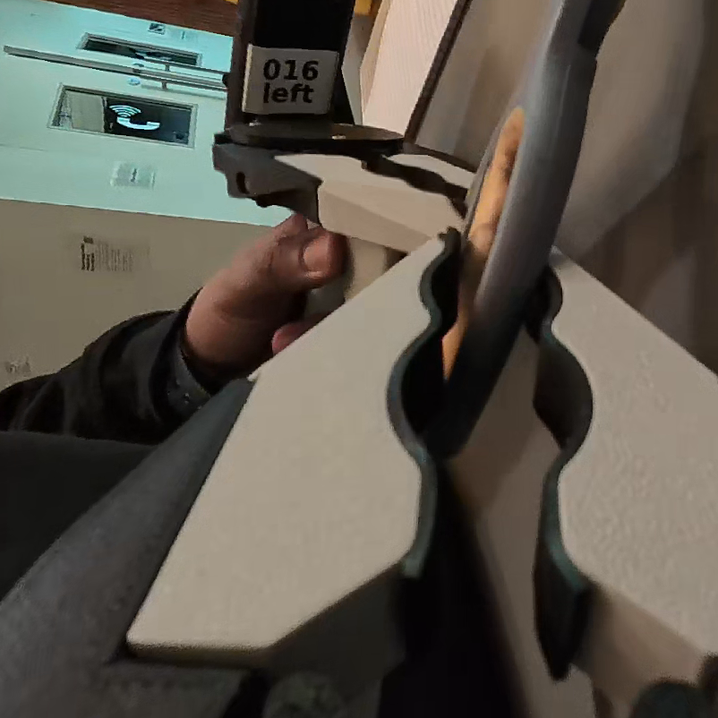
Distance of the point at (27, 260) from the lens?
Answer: ~450.7 centimeters.
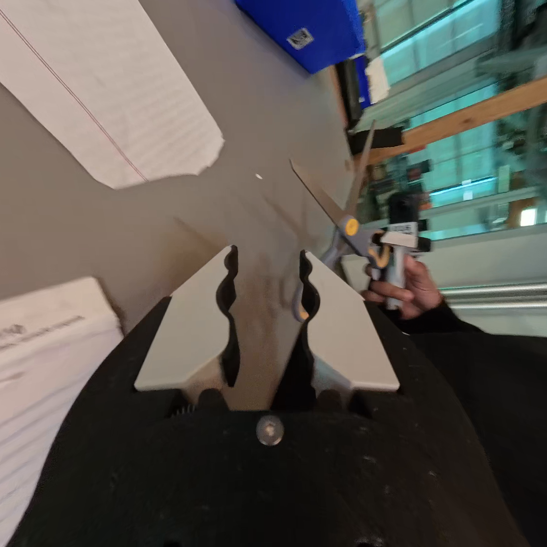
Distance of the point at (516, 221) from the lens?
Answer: ~359.9 centimeters.
